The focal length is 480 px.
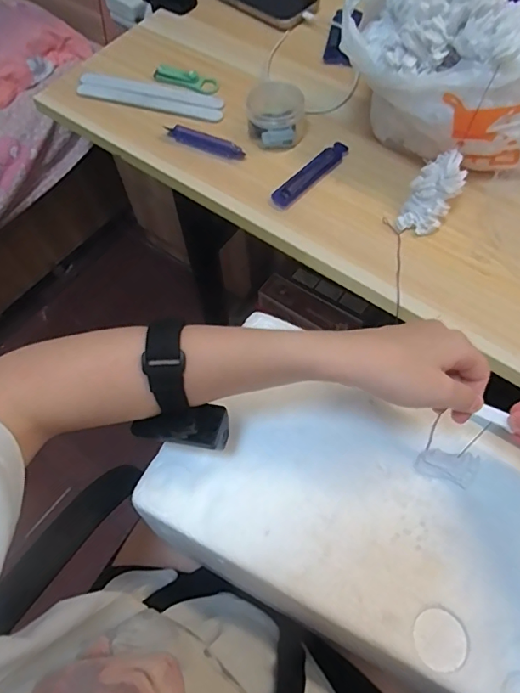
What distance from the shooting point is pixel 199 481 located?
0.399 metres

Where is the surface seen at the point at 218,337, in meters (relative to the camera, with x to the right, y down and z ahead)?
(-0.027, -0.006, 0.317)

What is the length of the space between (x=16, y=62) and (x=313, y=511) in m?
1.067

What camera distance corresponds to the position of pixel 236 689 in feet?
1.109

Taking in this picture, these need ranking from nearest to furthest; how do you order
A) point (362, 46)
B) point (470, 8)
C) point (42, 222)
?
point (470, 8) → point (362, 46) → point (42, 222)

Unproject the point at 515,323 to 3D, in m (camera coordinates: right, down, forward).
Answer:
(0.216, -0.019, 0.406)

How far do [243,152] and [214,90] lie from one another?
0.115 metres

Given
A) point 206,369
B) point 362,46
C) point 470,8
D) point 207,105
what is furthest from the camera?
point 207,105

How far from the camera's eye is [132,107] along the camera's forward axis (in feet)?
1.753

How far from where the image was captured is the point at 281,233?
1.486 ft

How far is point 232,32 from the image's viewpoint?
23.63 inches

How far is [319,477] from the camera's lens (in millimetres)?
405

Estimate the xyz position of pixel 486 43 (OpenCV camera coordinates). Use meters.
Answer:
(0.175, -0.234, 0.371)

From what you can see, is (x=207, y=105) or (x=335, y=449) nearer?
(x=335, y=449)

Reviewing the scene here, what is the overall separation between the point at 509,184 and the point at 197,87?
352 millimetres

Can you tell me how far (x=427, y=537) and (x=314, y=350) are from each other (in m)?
0.193

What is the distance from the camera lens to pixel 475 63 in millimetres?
372

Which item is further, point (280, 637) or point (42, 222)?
point (42, 222)

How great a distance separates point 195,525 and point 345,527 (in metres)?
0.119

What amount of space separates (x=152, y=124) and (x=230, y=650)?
20.31 inches

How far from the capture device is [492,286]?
0.422m

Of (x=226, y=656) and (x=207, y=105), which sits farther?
(x=207, y=105)

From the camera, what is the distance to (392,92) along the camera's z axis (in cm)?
41.7
